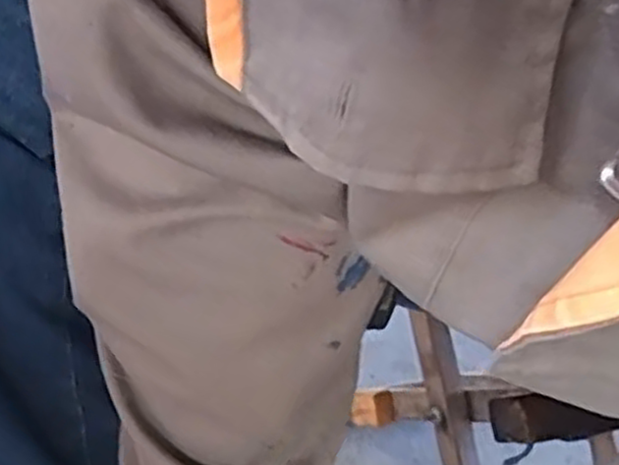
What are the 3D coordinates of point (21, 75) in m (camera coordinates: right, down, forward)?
(-0.130, -0.071, 0.323)

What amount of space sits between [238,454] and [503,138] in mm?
201

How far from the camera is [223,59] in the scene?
22.4 cm

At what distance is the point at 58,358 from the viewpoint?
1.323 ft

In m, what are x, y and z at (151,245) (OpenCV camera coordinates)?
(-0.065, 0.005, 0.294)

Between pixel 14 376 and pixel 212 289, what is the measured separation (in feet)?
0.590

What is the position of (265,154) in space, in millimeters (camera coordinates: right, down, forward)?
(-18, -27, 273)

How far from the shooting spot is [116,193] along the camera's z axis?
30.0 cm

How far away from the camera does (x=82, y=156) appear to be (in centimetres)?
30.9

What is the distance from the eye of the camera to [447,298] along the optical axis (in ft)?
0.901

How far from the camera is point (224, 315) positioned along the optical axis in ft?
1.032

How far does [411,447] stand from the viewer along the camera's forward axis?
2.336ft

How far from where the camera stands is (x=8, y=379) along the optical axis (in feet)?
1.355

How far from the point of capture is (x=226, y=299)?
312 millimetres
